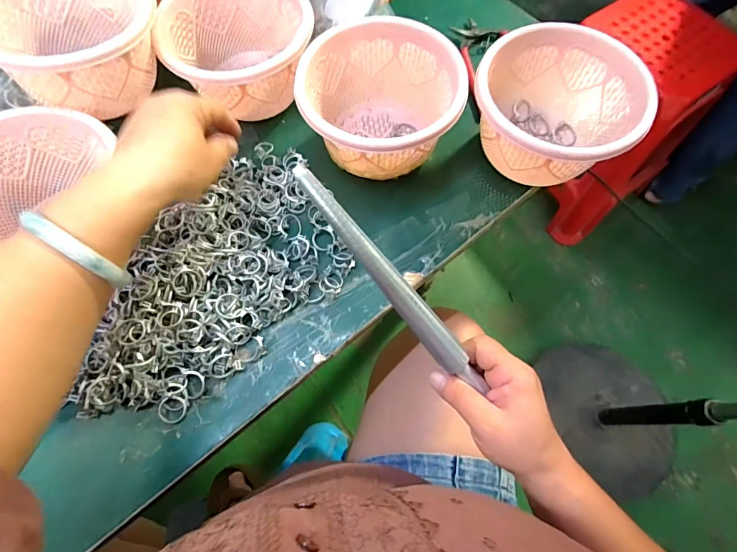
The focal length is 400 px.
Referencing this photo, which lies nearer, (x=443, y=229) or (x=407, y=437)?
(x=443, y=229)

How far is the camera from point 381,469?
1.124 ft

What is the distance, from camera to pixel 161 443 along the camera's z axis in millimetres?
323

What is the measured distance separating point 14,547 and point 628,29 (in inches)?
45.94

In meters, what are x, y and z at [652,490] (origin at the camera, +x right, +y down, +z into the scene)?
(0.680, 0.512, 0.954)

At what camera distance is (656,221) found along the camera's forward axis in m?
1.199

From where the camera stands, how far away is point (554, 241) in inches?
45.66

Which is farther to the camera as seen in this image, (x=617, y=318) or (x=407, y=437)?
(x=617, y=318)

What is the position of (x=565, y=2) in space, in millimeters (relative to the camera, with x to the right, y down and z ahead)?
(713, -990, 1444)

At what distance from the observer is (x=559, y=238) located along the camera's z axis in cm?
117.8

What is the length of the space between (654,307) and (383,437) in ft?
3.245

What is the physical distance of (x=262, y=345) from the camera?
34.8 centimetres

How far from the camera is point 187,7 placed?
40.9 cm

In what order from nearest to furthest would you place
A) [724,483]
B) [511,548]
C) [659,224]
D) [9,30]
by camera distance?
1. [511,548]
2. [9,30]
3. [724,483]
4. [659,224]

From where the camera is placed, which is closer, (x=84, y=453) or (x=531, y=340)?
(x=84, y=453)

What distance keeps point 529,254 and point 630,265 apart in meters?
0.270

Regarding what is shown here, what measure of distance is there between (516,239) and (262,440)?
2.878ft

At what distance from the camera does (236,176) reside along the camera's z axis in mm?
405

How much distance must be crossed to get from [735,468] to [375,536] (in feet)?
3.982

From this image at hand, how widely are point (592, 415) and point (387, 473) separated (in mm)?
842

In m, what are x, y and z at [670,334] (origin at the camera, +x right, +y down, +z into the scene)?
(0.809, 0.158, 1.068)

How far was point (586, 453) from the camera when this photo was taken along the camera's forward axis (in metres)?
0.949

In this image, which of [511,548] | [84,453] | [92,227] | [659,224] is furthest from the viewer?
[659,224]
